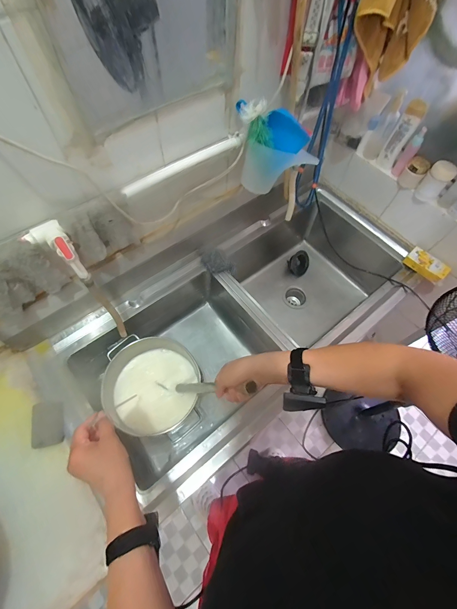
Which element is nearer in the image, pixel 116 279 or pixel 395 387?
pixel 395 387

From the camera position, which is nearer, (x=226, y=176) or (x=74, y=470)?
(x=74, y=470)

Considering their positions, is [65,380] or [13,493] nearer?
[13,493]

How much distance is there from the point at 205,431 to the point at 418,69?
1153 millimetres

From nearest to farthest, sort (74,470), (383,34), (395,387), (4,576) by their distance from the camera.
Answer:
(395,387)
(74,470)
(4,576)
(383,34)

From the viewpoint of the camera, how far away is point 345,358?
0.43 meters

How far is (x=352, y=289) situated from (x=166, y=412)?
2.863 feet

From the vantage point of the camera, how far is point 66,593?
1.886 feet

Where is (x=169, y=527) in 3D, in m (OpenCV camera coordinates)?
(-0.252, 0.955, 1.223)

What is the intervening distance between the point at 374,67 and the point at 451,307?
2.090 ft

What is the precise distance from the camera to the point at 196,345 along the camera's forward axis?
1.04 meters

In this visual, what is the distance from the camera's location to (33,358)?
784mm

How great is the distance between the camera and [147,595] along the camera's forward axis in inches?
13.46

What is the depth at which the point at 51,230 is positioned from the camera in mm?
582

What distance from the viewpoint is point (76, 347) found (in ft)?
2.70

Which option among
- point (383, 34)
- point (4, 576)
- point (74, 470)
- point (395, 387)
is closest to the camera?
point (395, 387)

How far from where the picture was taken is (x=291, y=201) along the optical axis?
2.861 feet

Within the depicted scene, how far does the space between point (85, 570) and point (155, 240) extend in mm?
795

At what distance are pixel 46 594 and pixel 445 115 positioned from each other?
145.2cm

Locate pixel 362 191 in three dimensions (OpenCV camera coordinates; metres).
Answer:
(0.492, -0.415, 1.047)

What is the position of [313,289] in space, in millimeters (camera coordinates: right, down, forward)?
(364, -63, 1222)

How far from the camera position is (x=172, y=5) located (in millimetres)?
1602

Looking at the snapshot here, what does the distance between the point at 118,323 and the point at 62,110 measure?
446 millimetres
